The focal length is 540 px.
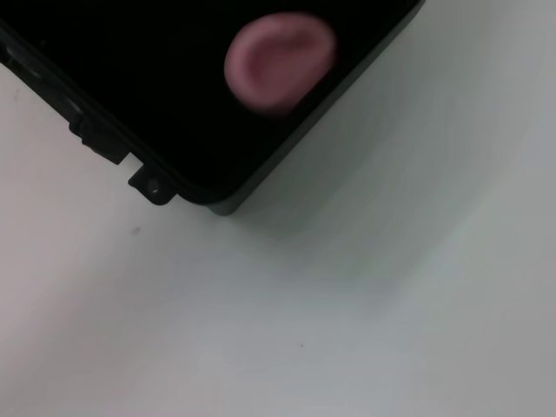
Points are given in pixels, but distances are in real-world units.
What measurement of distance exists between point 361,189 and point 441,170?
5.1 centimetres

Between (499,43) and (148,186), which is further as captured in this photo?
(499,43)

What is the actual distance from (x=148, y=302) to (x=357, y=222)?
0.135 meters

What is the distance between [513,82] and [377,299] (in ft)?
0.522

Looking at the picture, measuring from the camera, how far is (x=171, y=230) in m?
0.328

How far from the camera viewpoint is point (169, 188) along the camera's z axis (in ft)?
0.777

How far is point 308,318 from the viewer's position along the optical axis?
32.7cm

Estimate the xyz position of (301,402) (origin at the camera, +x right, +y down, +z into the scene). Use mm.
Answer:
(23, 119, 324)

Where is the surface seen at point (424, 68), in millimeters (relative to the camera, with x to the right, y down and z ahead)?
(99, -84, 335)

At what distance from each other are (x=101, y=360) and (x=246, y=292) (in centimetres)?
9.4

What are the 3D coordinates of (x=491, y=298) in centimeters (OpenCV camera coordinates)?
(13.9, 5.8, 33.2)

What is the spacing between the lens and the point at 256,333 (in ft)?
1.066

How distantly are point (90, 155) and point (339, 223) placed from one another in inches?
6.23

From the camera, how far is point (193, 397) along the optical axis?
32.2 centimetres

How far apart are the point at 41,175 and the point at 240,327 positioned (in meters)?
0.153

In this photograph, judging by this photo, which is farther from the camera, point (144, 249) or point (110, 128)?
point (144, 249)

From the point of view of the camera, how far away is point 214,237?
328 mm

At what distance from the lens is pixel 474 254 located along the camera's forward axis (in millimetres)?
334

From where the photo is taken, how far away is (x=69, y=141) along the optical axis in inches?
13.15

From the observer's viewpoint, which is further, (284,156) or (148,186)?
(284,156)

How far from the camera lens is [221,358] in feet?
1.059
